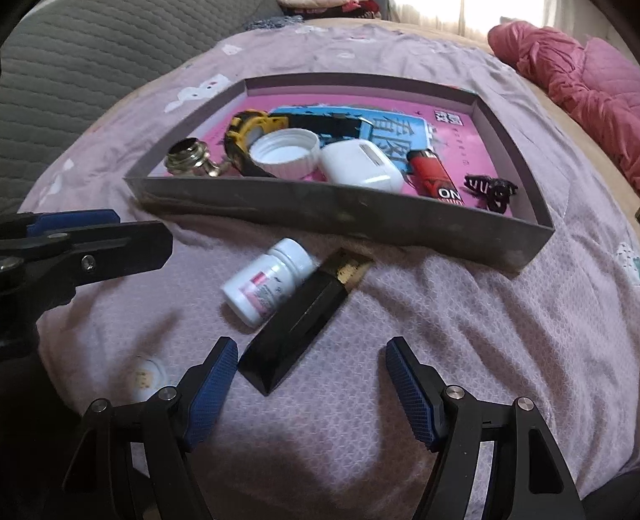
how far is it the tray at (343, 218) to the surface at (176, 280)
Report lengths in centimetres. 11.0 centimetres
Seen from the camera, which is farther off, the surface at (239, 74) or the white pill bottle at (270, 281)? the surface at (239, 74)
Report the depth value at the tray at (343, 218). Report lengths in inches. 5.5 inches
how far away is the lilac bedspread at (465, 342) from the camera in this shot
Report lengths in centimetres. 11.1 centimetres
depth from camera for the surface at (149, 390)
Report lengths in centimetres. 10.4 centimetres
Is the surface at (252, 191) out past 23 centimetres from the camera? no
